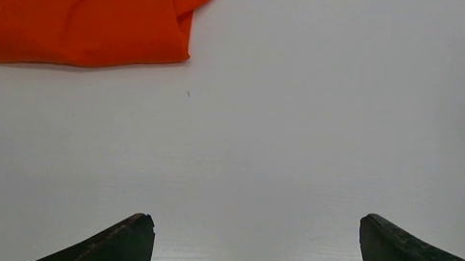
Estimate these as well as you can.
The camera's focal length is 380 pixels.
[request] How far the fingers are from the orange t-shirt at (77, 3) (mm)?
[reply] 361 millimeters.
